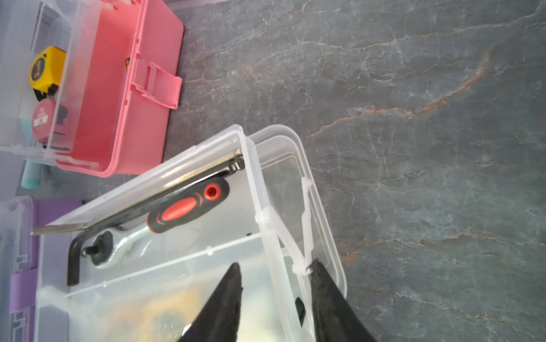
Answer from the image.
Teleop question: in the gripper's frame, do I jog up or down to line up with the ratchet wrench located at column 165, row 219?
Down

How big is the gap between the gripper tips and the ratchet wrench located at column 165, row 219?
Around 12.3 cm

